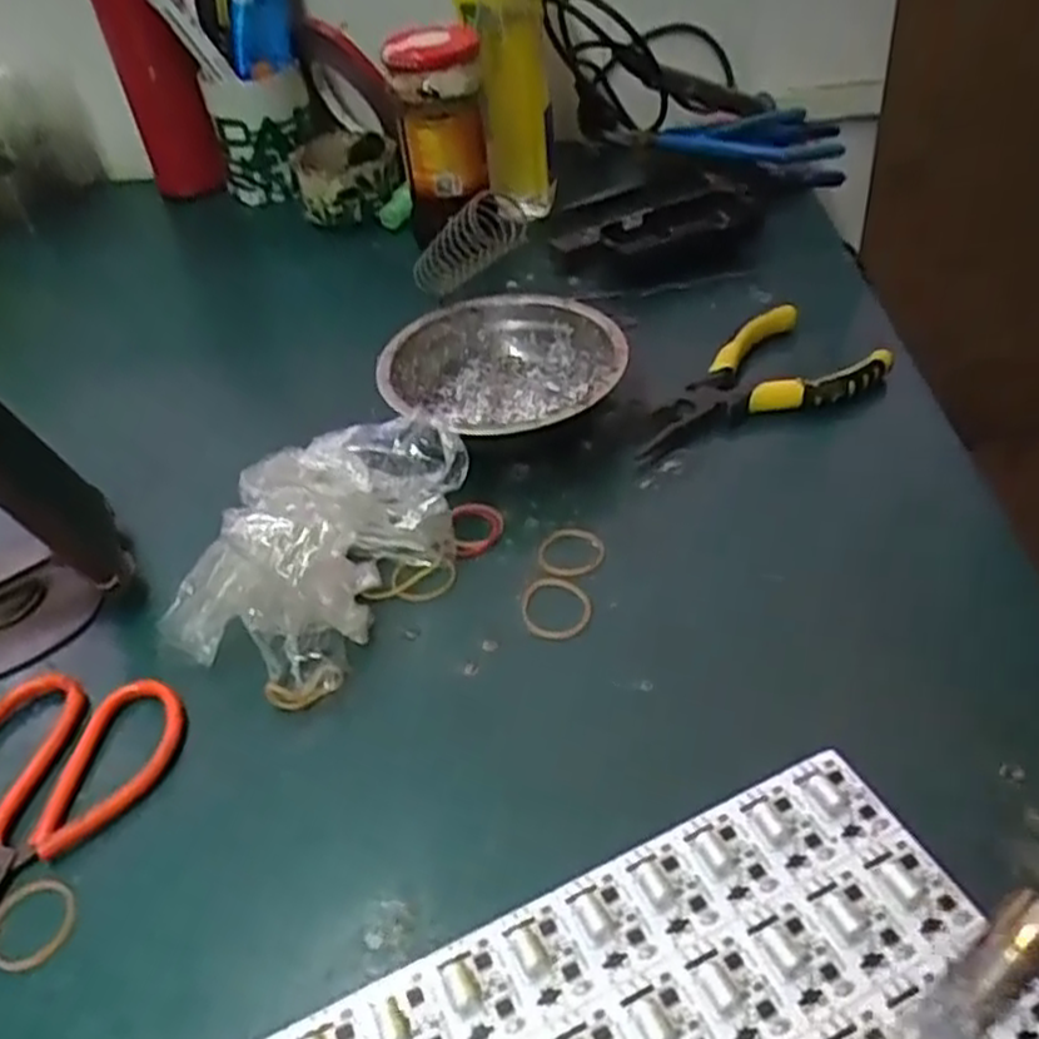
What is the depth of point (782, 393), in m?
0.46
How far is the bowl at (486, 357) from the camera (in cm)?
47.3
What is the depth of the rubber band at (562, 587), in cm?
38.0
